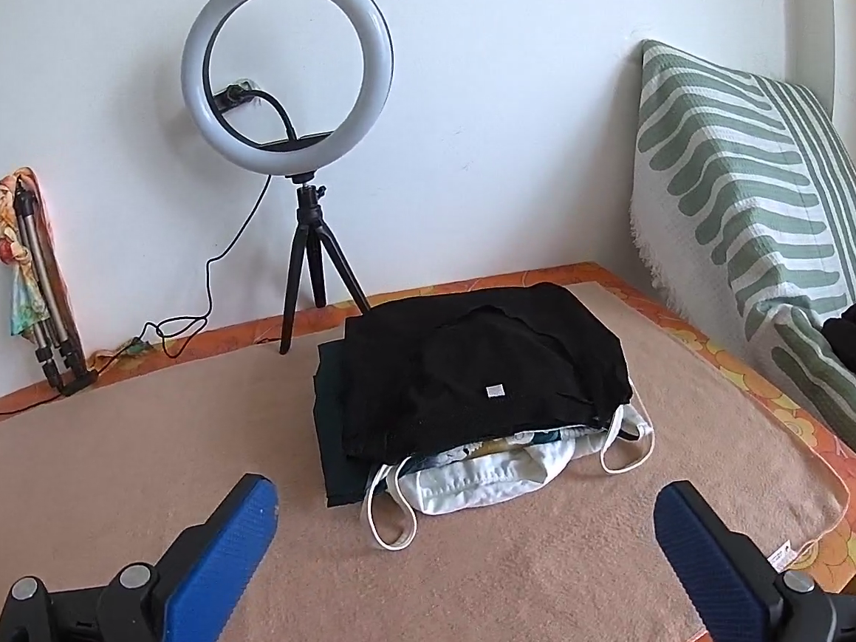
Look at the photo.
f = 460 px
- How far away does the tripod near column 313, row 233 sit from the point where this was shot?
(A) 102.4 centimetres (B) 52.7 centimetres
- B
- how far away is the black garment near column 441, row 374 from the camera in this shot
(A) 66.2 centimetres (B) 35.8 centimetres (C) 19.3 centimetres (D) 10.5 centimetres
- B
- What's the spatial distance between the black garment near column 441, row 374 and the tripod near column 313, row 233?
(A) 60.7 centimetres (B) 28.9 centimetres
- B
- Please, the length of the black garment near column 441, row 374?
(A) 23.7 centimetres (B) 50.0 centimetres
- A
